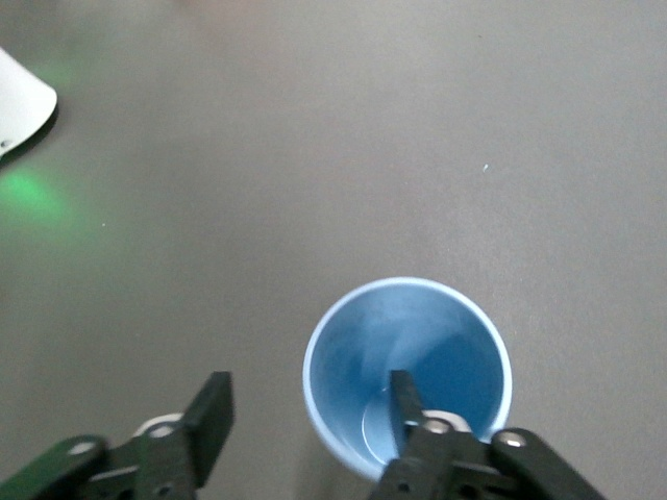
### Compute the left/right, up/down and forward/back components of the move to the cup at column 442, row 349, in the hand frame. Answer in inches.
right 2.2 inches, up 0.8 inches, forward 0.6 inches

